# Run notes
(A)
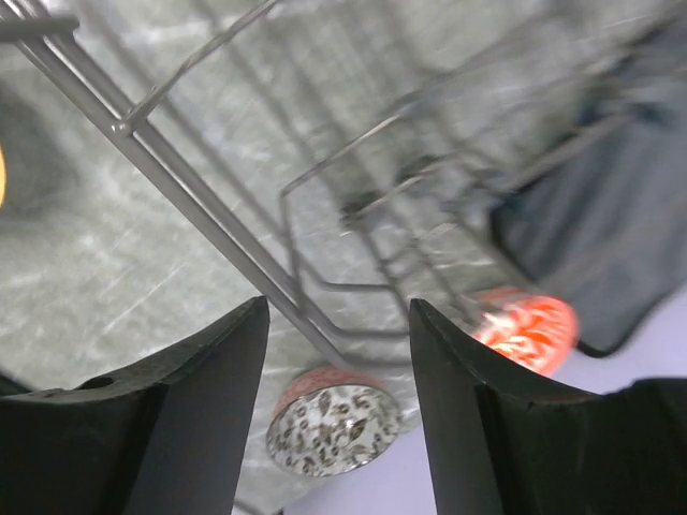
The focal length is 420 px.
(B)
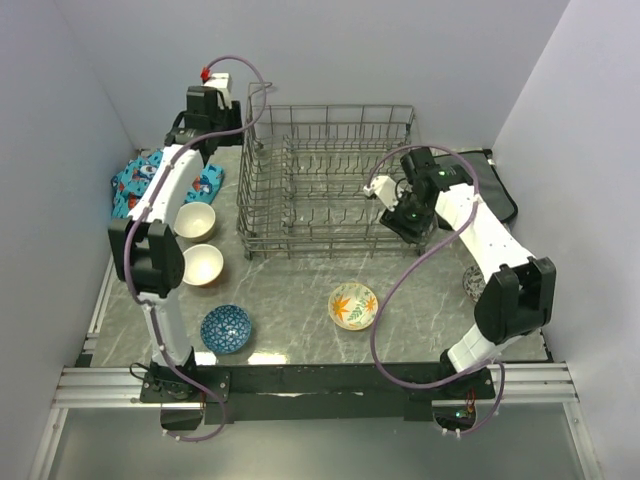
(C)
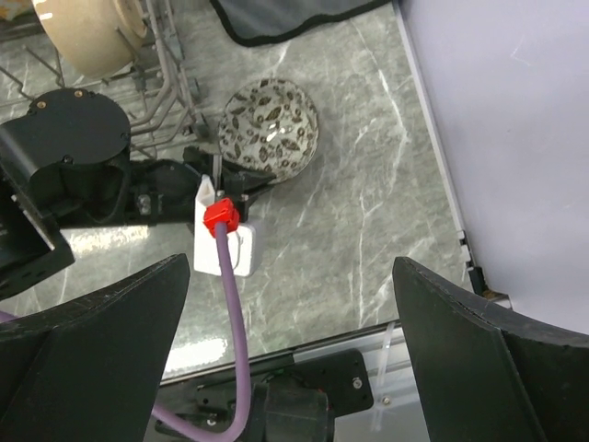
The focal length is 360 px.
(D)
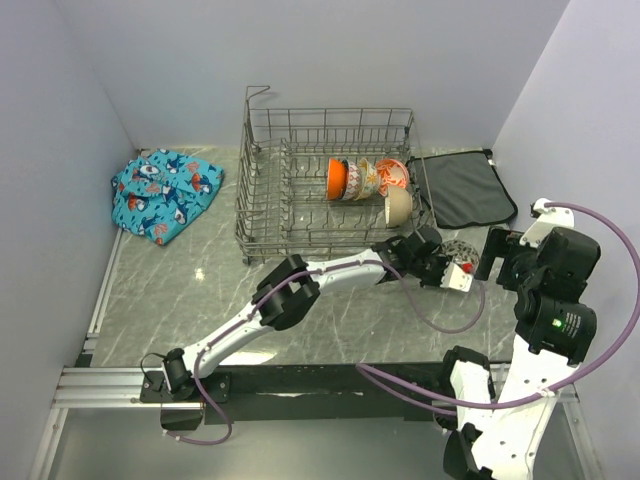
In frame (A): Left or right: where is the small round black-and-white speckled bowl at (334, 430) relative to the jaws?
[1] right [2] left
[2] left

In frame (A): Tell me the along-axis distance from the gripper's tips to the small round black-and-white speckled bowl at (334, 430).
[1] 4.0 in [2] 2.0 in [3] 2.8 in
[2] 2.0 in

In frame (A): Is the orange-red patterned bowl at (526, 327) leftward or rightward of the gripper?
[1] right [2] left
[1] right

